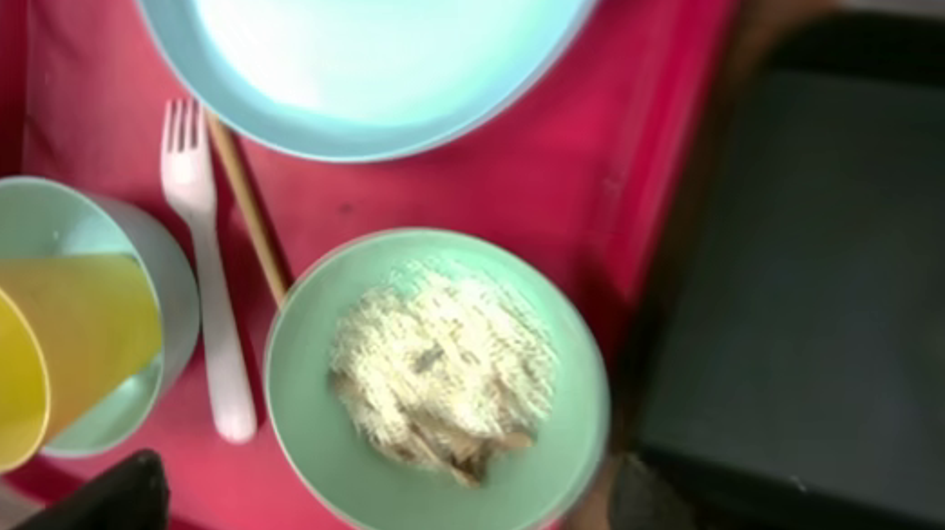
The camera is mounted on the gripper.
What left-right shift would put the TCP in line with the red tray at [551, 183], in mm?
62 mm to the right
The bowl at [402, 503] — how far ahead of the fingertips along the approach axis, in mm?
97 mm
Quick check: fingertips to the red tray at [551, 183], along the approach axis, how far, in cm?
14.6 cm
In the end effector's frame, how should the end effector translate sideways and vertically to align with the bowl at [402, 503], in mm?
5 mm to the right, 108 mm down
